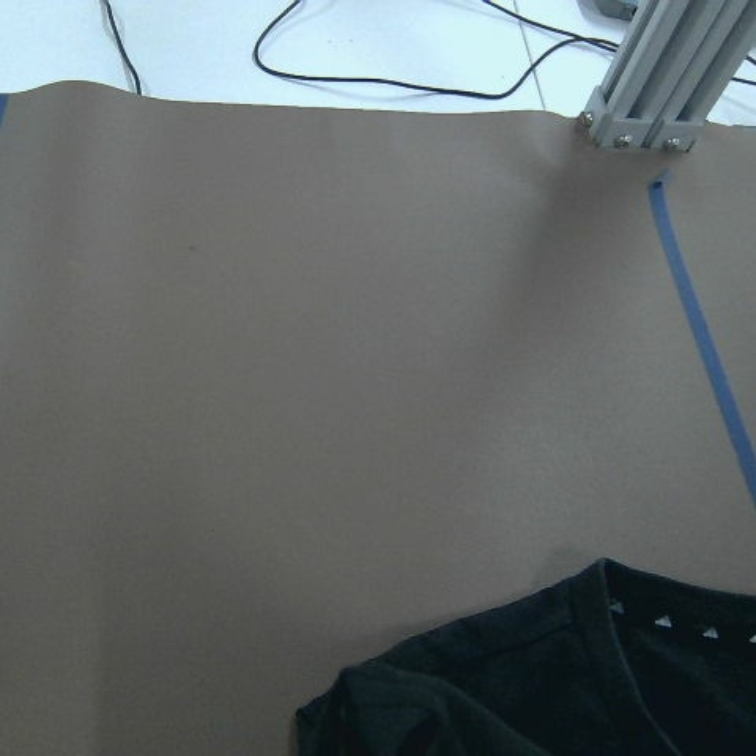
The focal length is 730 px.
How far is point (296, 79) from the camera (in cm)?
63.6
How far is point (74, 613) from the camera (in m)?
0.299
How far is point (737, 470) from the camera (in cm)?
36.0
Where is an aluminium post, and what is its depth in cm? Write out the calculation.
Position in the image: (659, 77)
Edges: (626, 35), (722, 93)
Size in the image = sqrt((722 - 626)**2 + (93 - 35)**2) = 112 px
True size ~ 6.8 cm
Distance = focal length * true size / size in the image = 730 * 6.8 / 112 = 44.3 cm
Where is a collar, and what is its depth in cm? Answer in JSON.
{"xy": [592, 607], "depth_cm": 30.8}
